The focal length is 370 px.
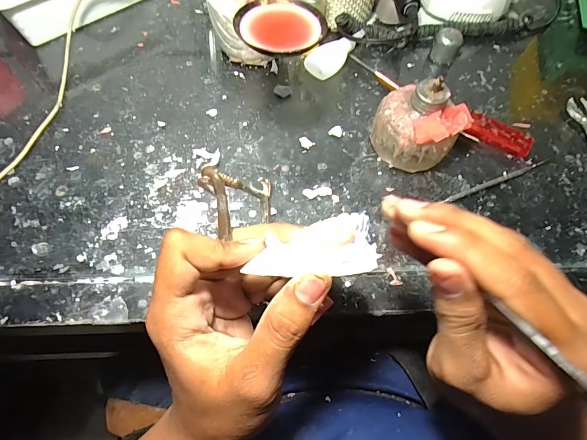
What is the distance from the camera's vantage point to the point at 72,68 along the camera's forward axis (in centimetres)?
39.9

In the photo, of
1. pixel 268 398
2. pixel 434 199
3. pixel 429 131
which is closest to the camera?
pixel 268 398

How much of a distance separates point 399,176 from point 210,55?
250 millimetres

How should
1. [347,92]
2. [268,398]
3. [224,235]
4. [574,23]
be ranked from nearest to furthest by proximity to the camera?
[268,398] < [224,235] < [347,92] < [574,23]

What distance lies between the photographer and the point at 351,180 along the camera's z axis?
0.350 m

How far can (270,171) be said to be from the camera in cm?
35.1

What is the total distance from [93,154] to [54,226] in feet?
0.254

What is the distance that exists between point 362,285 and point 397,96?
0.173 m

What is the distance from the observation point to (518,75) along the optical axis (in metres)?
0.616

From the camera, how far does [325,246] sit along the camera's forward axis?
0.193 metres

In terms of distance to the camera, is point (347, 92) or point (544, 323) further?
point (347, 92)

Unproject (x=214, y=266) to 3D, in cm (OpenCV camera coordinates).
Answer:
(-4.1, 2.4, 19.2)

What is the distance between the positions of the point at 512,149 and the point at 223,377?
1.128 feet

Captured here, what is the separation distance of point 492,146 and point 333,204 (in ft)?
0.586

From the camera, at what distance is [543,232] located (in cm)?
33.4

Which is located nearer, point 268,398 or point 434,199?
point 268,398

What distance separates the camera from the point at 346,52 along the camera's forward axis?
16.33 inches

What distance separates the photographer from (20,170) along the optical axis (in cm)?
33.7

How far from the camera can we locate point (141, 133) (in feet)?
1.194

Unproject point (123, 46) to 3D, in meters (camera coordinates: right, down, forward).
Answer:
(-0.192, -0.196, 0.422)

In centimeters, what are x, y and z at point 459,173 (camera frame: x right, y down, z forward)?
(16.1, -4.5, 35.9)

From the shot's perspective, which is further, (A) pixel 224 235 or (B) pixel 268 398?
(A) pixel 224 235

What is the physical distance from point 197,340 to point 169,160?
8.23 inches
